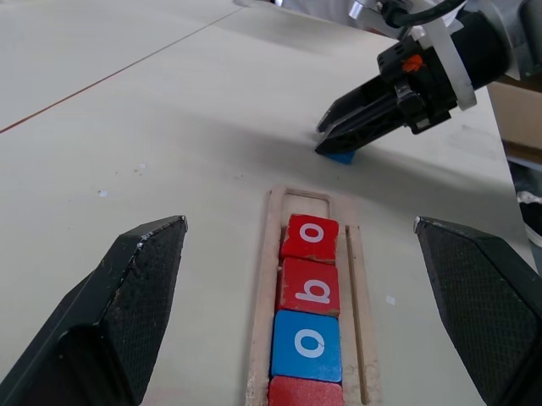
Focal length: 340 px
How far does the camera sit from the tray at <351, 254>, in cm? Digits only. 20.5
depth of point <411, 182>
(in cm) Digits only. 27.2
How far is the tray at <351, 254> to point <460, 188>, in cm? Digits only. 14.2
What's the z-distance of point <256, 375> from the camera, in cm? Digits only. 14.3
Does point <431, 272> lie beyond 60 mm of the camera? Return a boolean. true
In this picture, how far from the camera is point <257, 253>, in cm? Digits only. 19.5
